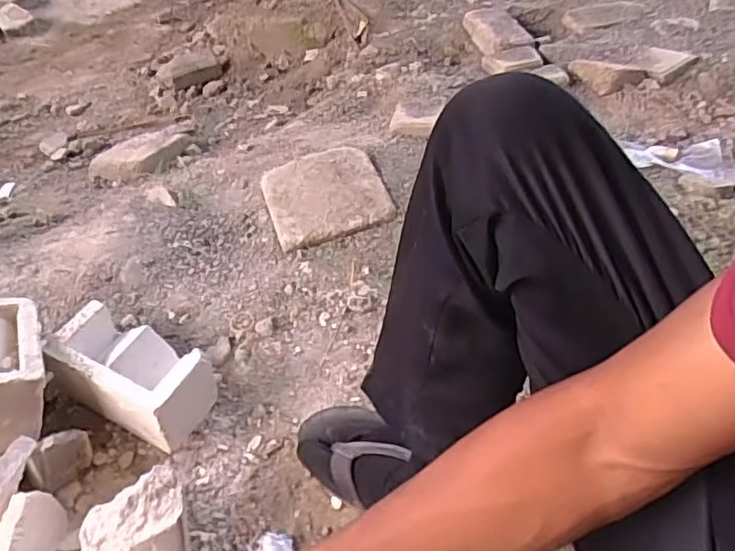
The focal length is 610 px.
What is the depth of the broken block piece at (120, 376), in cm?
79.9
